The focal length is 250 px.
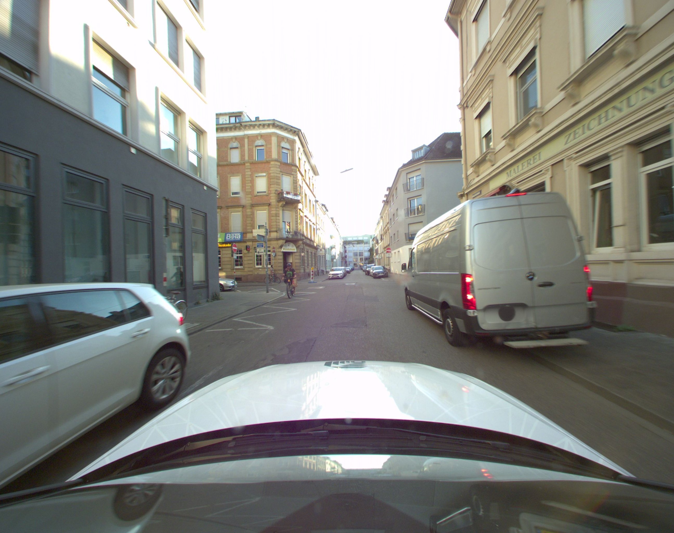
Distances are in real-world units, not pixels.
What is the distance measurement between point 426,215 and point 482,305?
23.0m

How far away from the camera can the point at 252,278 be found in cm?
2656

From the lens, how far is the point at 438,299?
5.42 m

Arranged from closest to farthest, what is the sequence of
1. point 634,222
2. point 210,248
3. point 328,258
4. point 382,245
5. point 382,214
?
point 634,222 → point 210,248 → point 382,214 → point 382,245 → point 328,258

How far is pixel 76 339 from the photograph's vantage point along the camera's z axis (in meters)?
2.04

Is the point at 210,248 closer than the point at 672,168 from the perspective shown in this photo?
No

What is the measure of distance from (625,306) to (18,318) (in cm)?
848

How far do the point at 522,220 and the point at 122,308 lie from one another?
5440 mm

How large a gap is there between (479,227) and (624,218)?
363 cm

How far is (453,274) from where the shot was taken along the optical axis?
178 inches

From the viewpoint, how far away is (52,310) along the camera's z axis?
6.52ft

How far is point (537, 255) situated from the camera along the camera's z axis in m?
3.92

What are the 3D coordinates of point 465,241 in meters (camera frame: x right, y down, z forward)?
(2.03, -0.37, 4.12)

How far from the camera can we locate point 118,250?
6925 millimetres

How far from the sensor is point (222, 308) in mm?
9250

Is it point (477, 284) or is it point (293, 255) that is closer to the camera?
point (477, 284)

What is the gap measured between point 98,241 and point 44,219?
1.65 metres

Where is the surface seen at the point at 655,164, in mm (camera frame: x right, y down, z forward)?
(5890, -1859, 4734)

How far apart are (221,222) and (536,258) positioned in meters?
28.0

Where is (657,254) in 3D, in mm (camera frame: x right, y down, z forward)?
(5693, -184, 4547)

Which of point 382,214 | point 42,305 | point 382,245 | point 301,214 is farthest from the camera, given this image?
point 382,245

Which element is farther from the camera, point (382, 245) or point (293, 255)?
point (382, 245)

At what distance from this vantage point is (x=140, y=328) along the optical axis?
2.64 m
